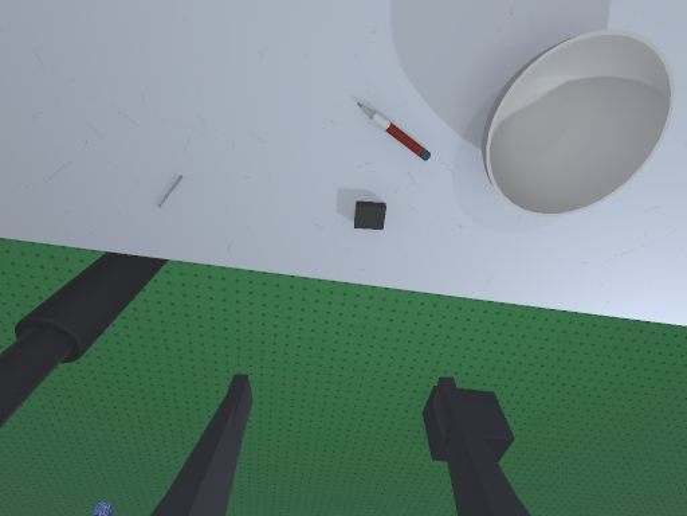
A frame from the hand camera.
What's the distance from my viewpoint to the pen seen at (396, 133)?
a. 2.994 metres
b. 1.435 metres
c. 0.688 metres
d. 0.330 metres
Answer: d.
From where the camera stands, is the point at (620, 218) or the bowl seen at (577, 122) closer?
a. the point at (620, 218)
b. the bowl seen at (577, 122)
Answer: b.
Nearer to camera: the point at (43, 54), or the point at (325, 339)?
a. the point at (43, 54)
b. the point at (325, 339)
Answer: a.
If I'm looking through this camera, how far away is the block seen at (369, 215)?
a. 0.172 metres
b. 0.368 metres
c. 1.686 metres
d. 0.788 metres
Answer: b.
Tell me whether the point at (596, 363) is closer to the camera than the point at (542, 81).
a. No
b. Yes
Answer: a.
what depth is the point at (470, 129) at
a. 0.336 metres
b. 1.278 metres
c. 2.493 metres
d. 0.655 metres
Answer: a.
